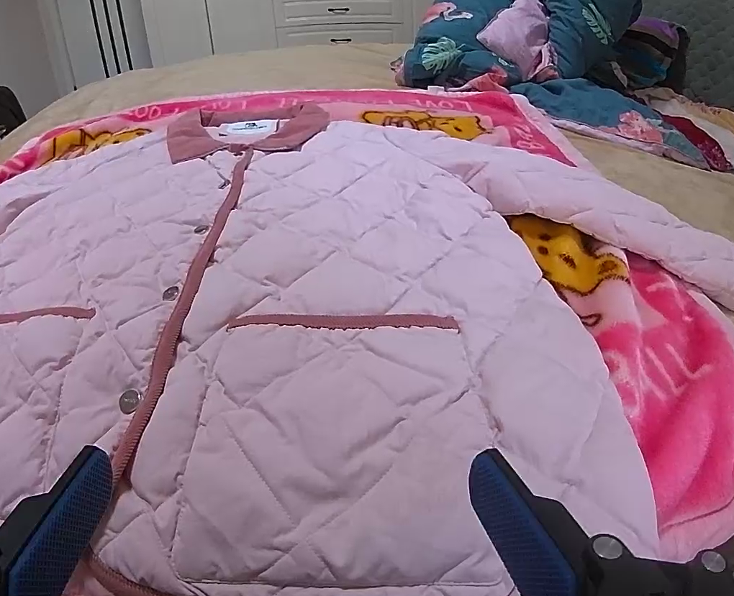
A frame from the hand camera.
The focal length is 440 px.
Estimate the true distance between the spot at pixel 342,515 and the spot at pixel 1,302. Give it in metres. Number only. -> 0.340
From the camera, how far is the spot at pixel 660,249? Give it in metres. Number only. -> 0.390
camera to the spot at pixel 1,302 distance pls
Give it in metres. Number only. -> 0.287
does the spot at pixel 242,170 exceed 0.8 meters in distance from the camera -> no
